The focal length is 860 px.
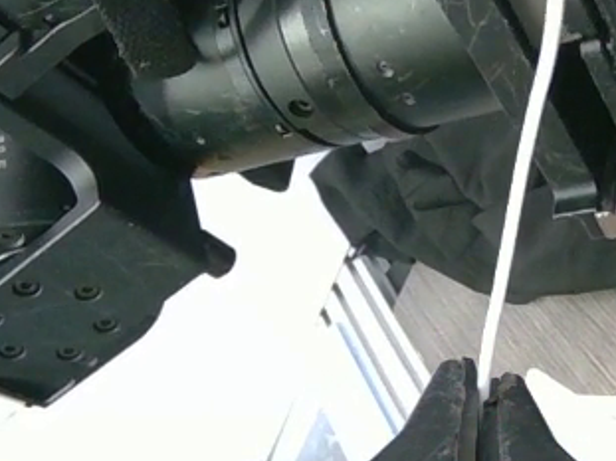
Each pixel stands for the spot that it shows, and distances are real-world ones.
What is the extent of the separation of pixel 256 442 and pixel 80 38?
71.4 centimetres

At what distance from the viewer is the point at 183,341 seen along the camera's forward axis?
2.523ft

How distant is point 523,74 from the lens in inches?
6.25

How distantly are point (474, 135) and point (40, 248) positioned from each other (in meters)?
0.364

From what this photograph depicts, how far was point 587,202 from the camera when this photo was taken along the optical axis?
0.175 meters

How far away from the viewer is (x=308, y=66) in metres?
0.189

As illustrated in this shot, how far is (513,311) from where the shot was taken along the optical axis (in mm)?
547

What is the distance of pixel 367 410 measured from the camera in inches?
27.51

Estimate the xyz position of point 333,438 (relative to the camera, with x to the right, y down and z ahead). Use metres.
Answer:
(0.024, 0.180, 0.746)

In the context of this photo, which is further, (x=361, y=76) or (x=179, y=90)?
(x=179, y=90)

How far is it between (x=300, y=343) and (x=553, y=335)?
341mm

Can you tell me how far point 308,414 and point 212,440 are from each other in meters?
0.106

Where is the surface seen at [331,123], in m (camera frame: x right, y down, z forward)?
(0.006, -0.024, 0.198)

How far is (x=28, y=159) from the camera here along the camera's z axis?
0.222 meters

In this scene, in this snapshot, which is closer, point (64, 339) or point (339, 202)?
point (64, 339)

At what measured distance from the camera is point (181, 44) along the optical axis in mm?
199

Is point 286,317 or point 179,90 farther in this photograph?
point 286,317
